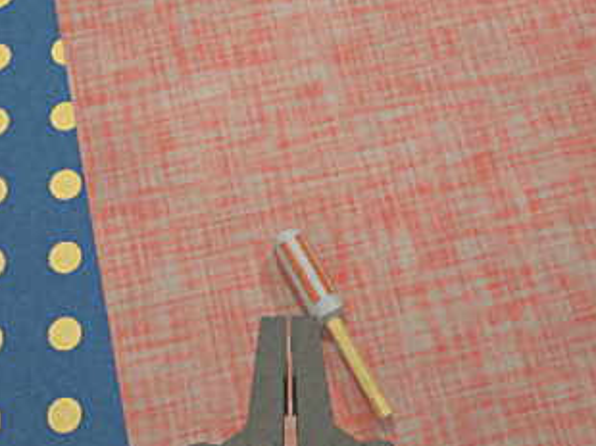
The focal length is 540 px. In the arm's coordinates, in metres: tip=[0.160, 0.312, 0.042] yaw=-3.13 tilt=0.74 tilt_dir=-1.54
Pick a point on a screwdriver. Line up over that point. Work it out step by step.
Screwdriver: pixel (325, 306)
Going straight down, the gripper lands at: (292, 347)
Offset right in the picture ≈ 0.016 m
Offset up in the picture ≈ 0.017 m
Picture right, in the arm's axes = (cos(yaw), sin(yaw)) = (cos(-3.13), sin(-3.13)) = (-1.000, -0.012)
Picture up, in the arm's axes = (-sin(yaw), cos(yaw)) = (0.012, -1.000)
Move = offset right * picture right + offset up * picture up = 0.016 * (-1.000, -0.012) + 0.017 * (0.012, -1.000) = (-0.016, -0.017) m
Target = tip + move = (0.160, 0.312) + (-0.016, -0.017) = (0.144, 0.295) m
Distance to move = sqrt((-0.016)^2 + (-0.017)^2) = 0.023 m
Lined up to begin with (within 0.02 m)? 0.023 >= 0.02, so no
